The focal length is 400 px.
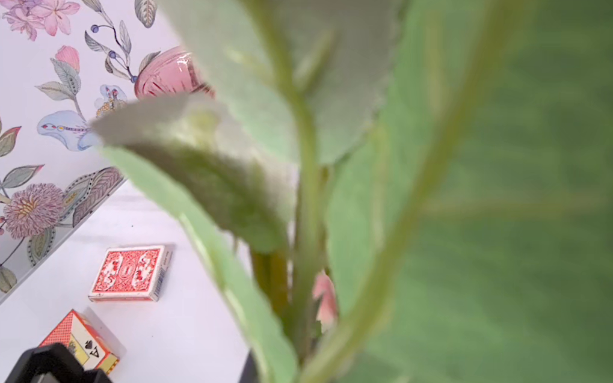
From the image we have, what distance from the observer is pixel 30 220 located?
24.48 inches

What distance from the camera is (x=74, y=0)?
54.4 centimetres

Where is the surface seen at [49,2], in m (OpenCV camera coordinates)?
(-0.364, -0.249, 0.520)

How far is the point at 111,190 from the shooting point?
71.6 centimetres

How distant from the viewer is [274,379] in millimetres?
77

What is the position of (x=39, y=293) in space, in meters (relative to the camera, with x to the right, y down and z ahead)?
(-0.376, 0.131, 0.556)

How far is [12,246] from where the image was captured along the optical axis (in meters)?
0.62

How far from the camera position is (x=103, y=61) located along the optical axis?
0.61 metres

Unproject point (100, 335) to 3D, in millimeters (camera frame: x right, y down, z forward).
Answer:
(-255, 162, 499)

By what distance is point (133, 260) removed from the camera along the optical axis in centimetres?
53.3

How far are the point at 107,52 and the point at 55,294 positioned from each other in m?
0.35

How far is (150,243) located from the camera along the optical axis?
565 mm

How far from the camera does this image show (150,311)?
504 millimetres
